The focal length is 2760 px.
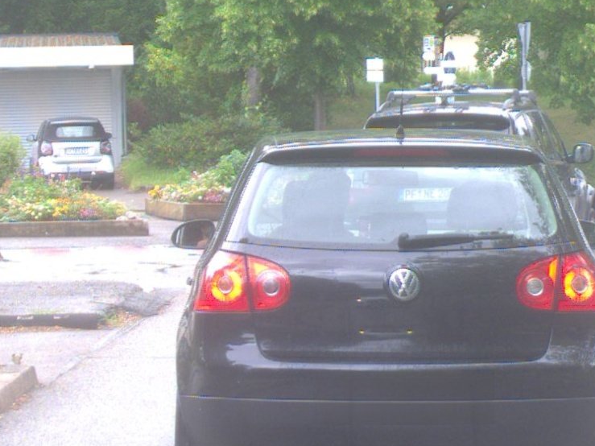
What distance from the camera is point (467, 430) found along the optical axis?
9.73 metres

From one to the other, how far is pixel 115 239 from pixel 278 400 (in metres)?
22.4

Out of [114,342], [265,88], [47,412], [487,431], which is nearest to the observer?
[487,431]

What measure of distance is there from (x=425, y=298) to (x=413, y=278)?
0.42ft

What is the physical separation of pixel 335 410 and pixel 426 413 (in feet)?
1.06

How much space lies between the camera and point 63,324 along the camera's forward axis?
19841 mm

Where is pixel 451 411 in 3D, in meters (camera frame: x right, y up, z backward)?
(0.54, -0.67, -9.79)

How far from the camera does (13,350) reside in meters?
18.1

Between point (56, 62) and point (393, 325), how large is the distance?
189 feet

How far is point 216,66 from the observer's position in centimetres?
6868

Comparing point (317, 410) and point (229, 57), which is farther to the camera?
point (229, 57)

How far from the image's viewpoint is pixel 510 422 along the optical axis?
980 cm

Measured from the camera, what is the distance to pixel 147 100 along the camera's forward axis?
67080 mm

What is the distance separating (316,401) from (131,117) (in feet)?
189

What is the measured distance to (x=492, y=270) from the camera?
32.3 ft

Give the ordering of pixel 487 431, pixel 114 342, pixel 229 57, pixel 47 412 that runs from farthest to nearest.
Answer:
pixel 229 57 > pixel 114 342 > pixel 47 412 > pixel 487 431

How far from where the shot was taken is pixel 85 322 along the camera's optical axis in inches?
782

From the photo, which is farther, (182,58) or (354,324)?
(182,58)

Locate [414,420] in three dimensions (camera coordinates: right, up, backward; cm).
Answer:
(42, -70, -980)

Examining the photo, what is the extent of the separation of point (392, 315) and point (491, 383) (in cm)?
43

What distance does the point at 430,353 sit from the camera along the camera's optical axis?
9798mm

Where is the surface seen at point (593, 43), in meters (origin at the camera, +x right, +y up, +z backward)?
(6.48, 3.89, -60.09)

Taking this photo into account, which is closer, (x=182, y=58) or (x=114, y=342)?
(x=114, y=342)
